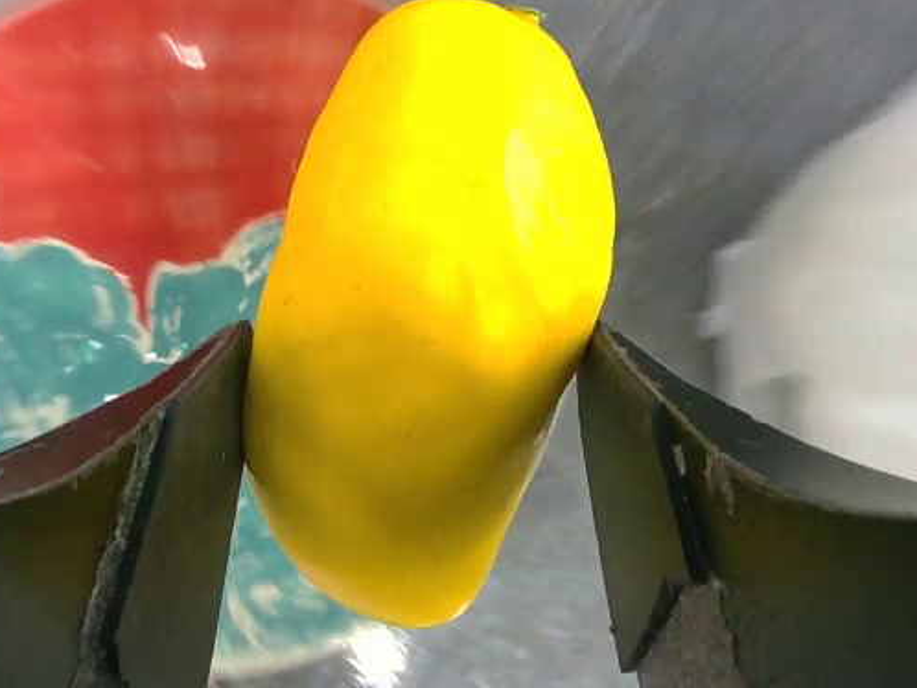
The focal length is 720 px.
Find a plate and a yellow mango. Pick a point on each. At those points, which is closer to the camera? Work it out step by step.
Plate: pixel (67, 190), depth ≈ 22.1 cm
Yellow mango: pixel (442, 269), depth ≈ 11.0 cm
Comparison: 11.0 < 22.1
Answer: yellow mango
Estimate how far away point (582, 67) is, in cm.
28.4
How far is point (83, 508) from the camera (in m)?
0.070
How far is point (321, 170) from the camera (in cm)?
12.0
